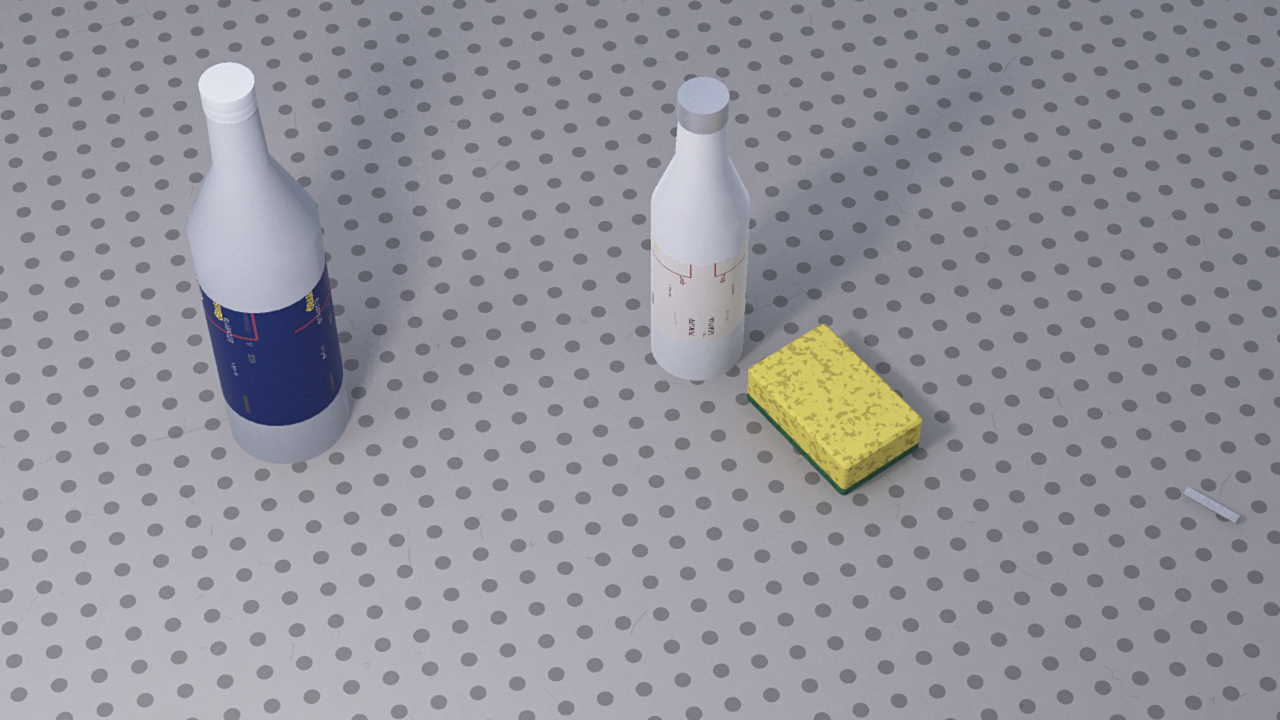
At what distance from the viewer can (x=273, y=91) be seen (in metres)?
1.75

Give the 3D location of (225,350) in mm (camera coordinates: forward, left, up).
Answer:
(1478, 247, 6)

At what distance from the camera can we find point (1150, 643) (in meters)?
1.47

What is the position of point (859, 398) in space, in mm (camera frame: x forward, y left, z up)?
(1547, -137, -24)

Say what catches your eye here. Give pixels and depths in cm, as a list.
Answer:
- bottle [264,285]: 141.9 cm

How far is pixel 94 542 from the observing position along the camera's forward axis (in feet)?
4.99

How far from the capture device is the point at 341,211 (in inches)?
66.36

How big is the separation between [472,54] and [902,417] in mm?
450

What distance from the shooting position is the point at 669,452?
1.56 m

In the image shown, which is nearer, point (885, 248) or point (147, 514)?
point (147, 514)

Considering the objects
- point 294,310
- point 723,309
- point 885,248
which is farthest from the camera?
point 885,248

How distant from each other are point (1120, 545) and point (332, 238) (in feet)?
1.83

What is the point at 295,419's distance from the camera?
1.52 meters

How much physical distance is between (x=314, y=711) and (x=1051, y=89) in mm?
696

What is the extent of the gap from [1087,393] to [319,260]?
19.72 inches

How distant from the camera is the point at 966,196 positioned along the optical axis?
169.3cm

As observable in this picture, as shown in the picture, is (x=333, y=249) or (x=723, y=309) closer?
(x=723, y=309)

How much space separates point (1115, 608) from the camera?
1.49m
